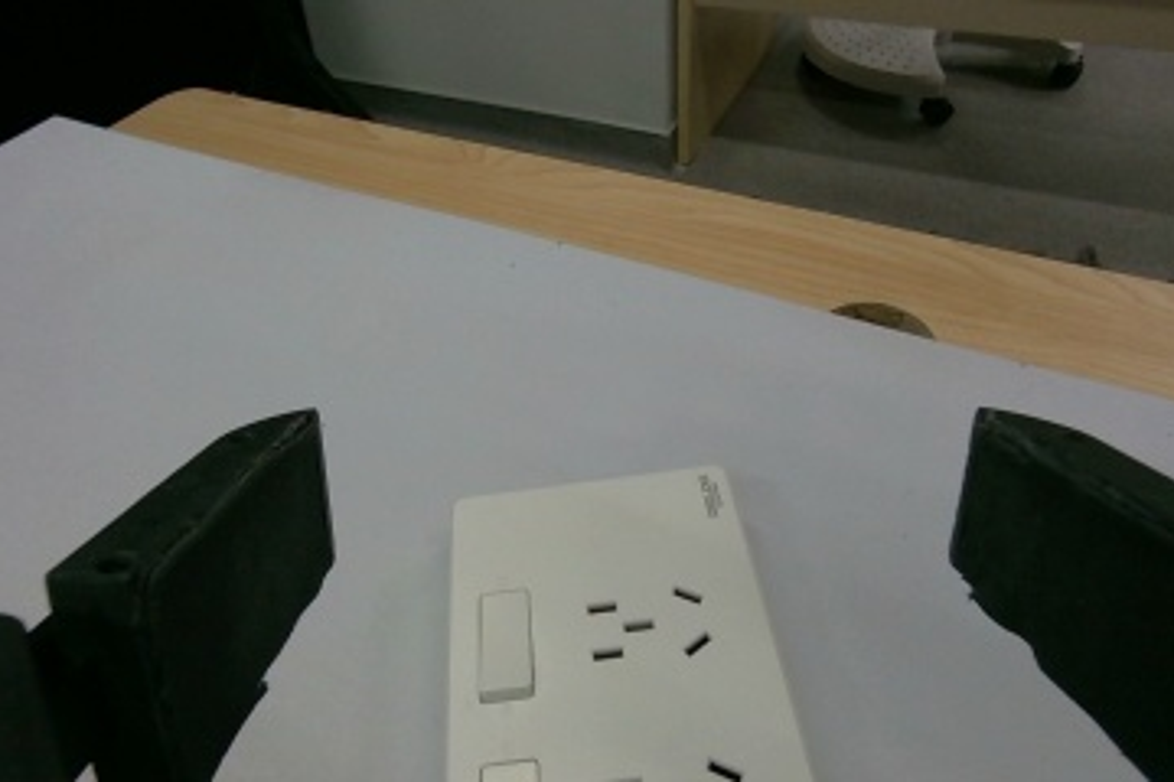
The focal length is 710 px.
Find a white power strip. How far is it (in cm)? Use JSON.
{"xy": [617, 669], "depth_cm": 18.0}
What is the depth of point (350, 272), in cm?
34.1
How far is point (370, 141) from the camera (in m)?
0.467
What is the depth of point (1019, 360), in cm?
29.4
